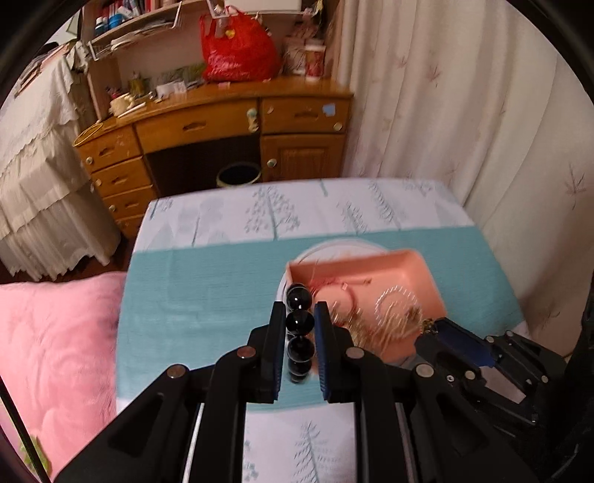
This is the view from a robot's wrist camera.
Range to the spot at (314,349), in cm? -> 11.5
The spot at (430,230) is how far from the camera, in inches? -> 14.3
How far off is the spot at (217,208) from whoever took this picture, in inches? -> 14.6
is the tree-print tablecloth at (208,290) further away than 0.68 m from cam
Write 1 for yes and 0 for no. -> 0
